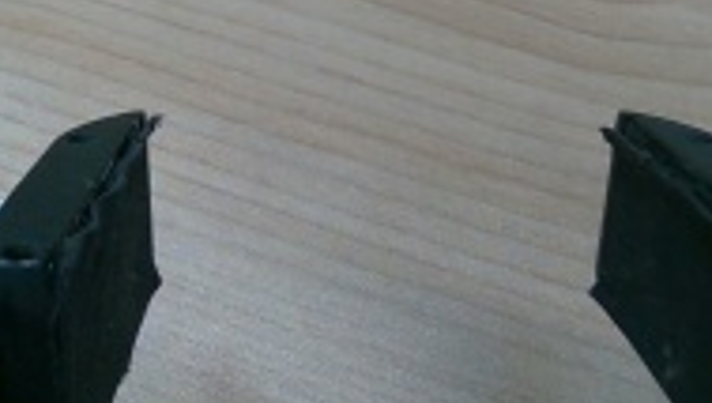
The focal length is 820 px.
The point at (371,62) lies at roughly 16.0 cm from the camera.
Measured point to point, the point at (284,257) and the point at (555,370) are 4.7 cm apart.
Between the point at (9,280) and the point at (194,62), the lens is nearest to the point at (9,280).
The distance from the point at (280,193) to the point at (371,62) is 3.4 cm.
